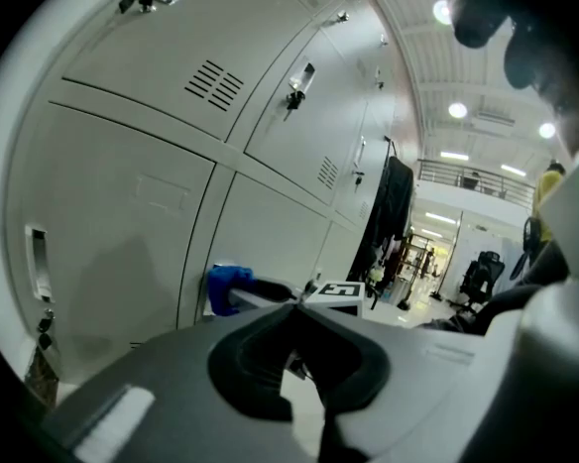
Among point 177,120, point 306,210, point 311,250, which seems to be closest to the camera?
point 177,120

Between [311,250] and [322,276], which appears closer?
[311,250]

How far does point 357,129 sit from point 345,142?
9.1 centimetres

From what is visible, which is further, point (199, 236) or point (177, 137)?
point (199, 236)

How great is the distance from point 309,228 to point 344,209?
162mm

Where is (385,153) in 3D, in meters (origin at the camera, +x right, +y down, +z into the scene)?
(0.443, -0.369, 0.583)

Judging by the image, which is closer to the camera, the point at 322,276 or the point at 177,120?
the point at 177,120

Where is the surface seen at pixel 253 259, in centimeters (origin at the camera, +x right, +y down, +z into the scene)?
(-6.7, 5.1, 26.9)

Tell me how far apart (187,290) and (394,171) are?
160.0cm

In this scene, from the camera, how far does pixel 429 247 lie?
5.481 ft

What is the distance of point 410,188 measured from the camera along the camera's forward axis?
1.142 metres

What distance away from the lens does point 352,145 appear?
1.267 feet

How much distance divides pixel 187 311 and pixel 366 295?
4.615ft

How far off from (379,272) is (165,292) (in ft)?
4.733

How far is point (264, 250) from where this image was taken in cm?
28.1

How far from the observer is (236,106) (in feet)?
0.567

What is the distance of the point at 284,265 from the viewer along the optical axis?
328 mm

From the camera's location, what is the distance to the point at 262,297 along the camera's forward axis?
19.9 centimetres

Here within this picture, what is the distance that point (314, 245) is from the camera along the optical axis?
0.386 m

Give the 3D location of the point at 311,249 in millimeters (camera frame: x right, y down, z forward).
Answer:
(58, 46, 382)

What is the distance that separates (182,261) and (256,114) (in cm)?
24.5

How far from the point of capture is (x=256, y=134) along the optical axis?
0.678 feet

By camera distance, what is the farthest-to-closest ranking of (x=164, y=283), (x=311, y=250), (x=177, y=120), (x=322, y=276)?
(x=322, y=276), (x=311, y=250), (x=164, y=283), (x=177, y=120)
